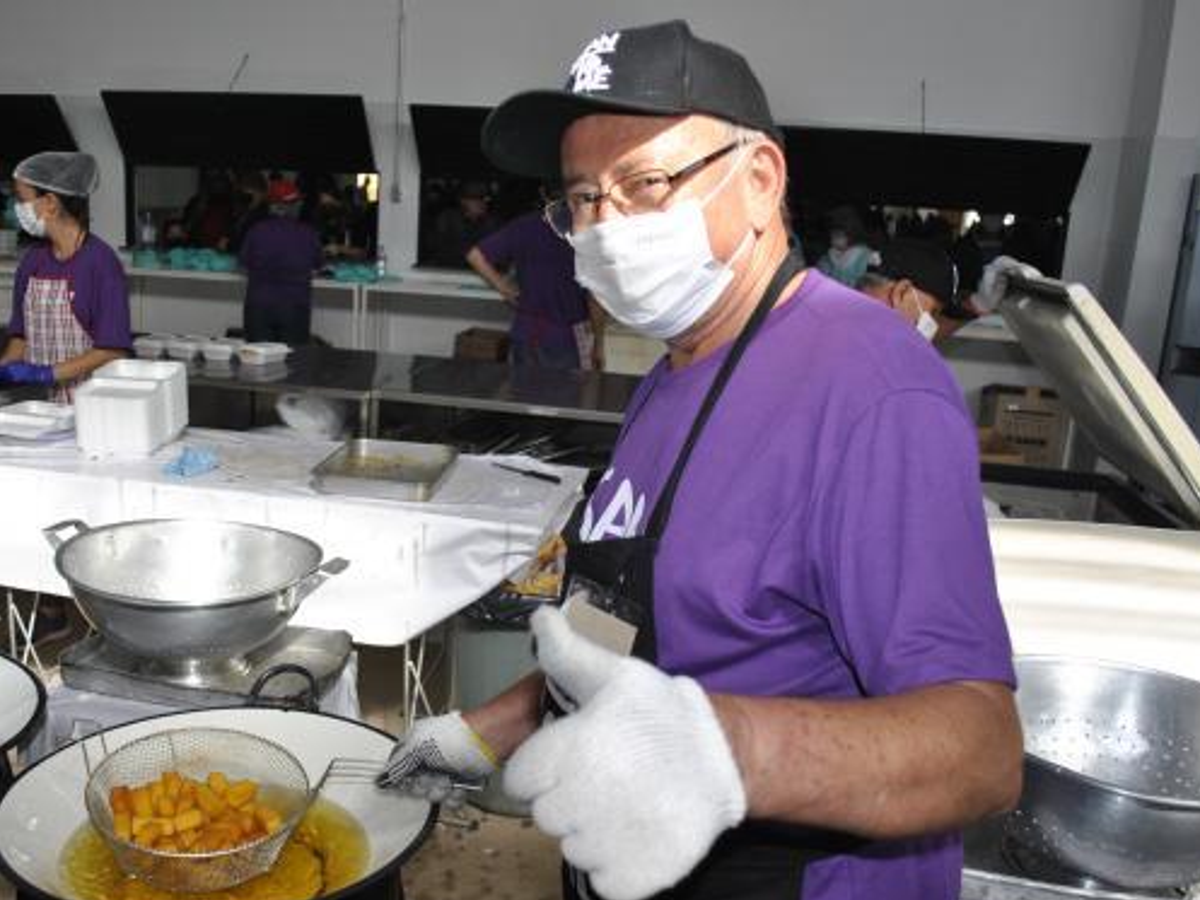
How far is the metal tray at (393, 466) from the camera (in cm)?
296.4
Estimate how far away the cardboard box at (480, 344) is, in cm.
723.0
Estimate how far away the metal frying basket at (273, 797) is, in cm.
138.8
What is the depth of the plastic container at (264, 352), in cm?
515.6
